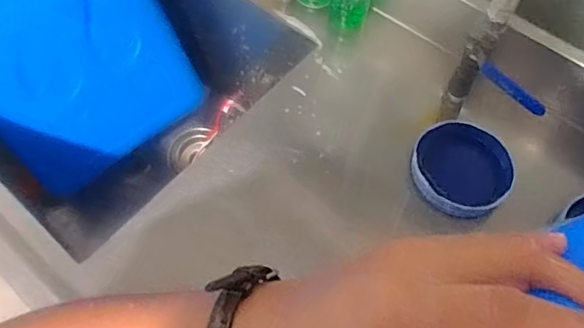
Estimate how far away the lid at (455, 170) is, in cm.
61.3
